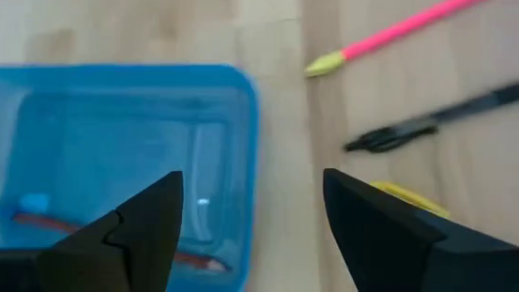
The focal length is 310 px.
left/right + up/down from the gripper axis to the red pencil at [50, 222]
Left by 0.137 meters, then down by 0.087 meters.

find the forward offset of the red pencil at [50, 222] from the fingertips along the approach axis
0.087 meters.

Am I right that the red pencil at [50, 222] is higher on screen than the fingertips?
No.

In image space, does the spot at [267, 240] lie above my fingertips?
No.

